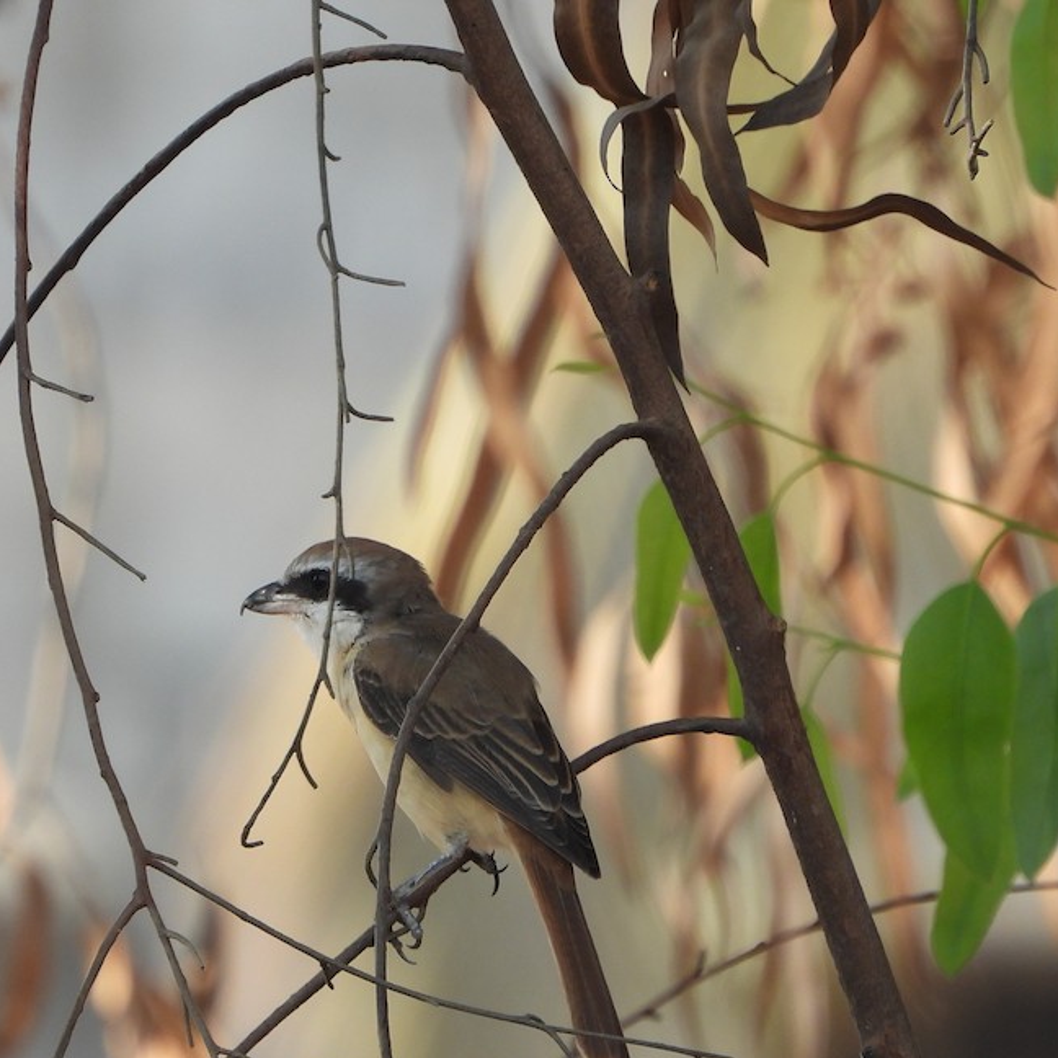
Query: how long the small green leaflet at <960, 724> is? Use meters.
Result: around 0.100 meters
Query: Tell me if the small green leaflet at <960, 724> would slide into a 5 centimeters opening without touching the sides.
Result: yep
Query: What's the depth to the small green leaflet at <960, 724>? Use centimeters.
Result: around 112.8 centimeters
